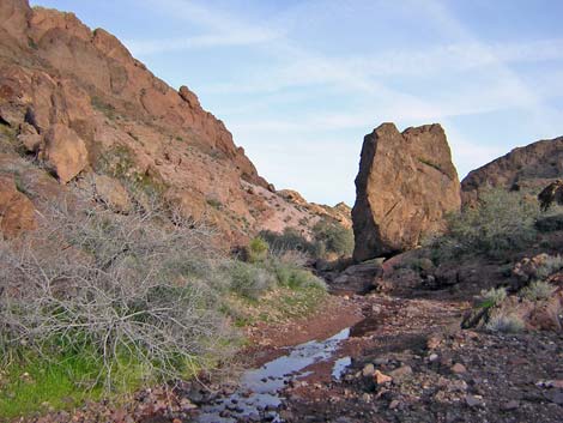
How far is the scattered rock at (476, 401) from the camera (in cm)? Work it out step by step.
Opposite edges: (465, 401), (483, 401)
Real span ≈ 22.3 cm
Span in pixels = 483 - 465 = 18 px
Focal length ≈ 570 px
Depth = focal length × real span / span in pixels = 570 × 22.3 / 18 = 706.2 cm
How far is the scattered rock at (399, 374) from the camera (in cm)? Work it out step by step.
Opposite edges: (391, 378), (411, 368)
Real span ≈ 32.8 cm
Span in pixels = √((411 - 391)² + (378 - 368)²) = 22 px
Depth = focal length × real span / span in pixels = 570 × 32.8 / 22 = 849.8 cm
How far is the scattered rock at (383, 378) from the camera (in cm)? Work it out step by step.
Opposite edges: (374, 372), (390, 381)
Real span ≈ 26.4 cm
Span in pixels = √((390 - 374)² + (381 - 372)²) = 18 px
Depth = focal length × real span / span in pixels = 570 × 26.4 / 18 = 836.0 cm
